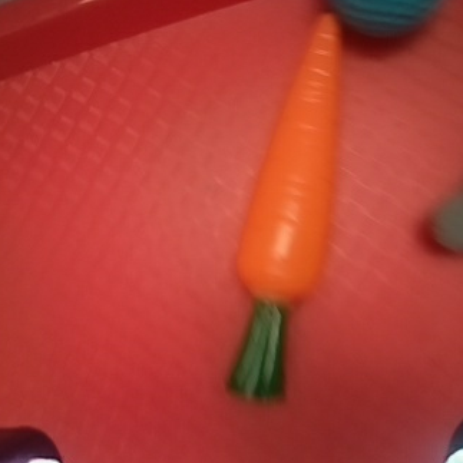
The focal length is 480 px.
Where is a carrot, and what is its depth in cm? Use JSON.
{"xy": [285, 232], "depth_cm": 14.7}
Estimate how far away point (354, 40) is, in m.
0.16
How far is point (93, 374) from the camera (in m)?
0.18
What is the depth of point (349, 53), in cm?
16.4
